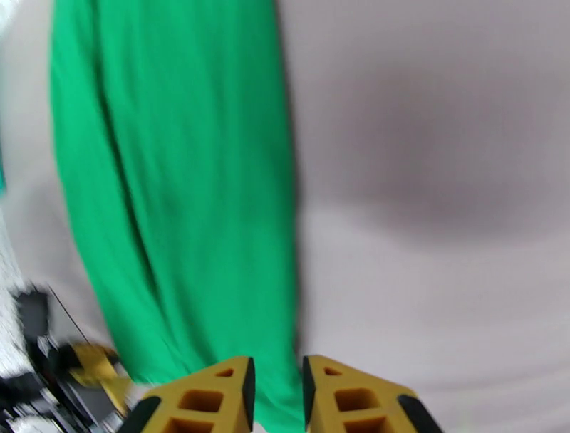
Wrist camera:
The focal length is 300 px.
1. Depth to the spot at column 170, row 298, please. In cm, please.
18.8 cm.
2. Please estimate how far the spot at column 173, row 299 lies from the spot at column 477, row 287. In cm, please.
18.1 cm.
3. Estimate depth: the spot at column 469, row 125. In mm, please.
96 mm.
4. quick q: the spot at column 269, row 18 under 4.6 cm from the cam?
No.
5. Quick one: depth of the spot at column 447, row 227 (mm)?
113 mm.
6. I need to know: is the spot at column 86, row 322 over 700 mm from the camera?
No.
